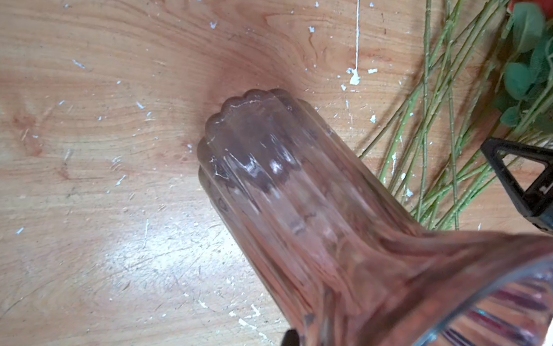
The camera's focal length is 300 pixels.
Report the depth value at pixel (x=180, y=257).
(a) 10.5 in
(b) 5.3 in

(a)

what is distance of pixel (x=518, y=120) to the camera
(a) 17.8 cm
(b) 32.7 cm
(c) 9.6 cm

(b)

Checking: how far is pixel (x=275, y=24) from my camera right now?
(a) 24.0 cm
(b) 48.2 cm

(a)

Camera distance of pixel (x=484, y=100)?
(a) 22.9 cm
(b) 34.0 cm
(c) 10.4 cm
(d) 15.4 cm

(b)

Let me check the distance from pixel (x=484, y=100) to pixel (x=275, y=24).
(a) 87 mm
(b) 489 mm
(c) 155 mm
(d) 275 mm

(d)

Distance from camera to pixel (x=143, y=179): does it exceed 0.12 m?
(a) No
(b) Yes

(b)

